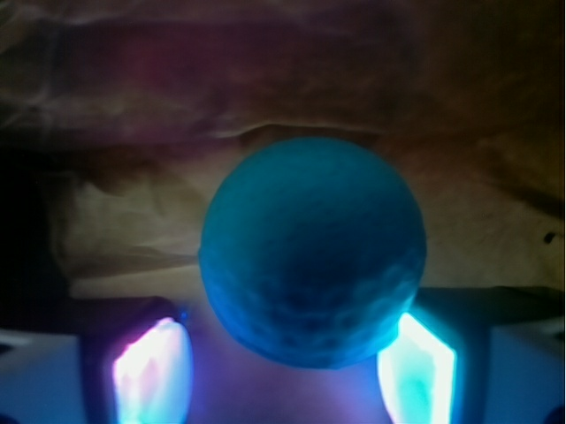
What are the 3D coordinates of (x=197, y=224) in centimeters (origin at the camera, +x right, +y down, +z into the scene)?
(-1.7, 0.2, 6.8)

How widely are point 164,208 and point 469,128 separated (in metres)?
0.07

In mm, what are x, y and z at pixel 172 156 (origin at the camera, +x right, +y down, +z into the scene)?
(-21, -13, 63)

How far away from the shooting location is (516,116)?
2.25 inches

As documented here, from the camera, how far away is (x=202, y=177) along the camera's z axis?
0.07 meters

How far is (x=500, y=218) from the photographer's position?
7.1 cm

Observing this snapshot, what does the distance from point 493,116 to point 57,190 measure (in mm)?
95

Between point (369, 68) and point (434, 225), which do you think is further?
point (434, 225)

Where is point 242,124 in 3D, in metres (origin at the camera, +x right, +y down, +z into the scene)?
(-0.005, -0.019, 0.060)

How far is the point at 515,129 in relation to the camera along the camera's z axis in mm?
60

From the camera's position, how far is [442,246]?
0.07m

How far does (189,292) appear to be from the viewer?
2.68 inches

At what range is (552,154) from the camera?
0.06 metres

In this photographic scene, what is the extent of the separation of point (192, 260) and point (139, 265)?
12mm

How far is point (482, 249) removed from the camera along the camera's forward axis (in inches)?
2.76

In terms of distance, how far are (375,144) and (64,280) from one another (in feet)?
0.26

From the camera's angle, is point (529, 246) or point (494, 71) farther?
point (529, 246)

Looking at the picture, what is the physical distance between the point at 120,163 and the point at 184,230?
0.02m

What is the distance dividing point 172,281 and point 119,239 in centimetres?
1.5

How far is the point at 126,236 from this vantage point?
0.07m
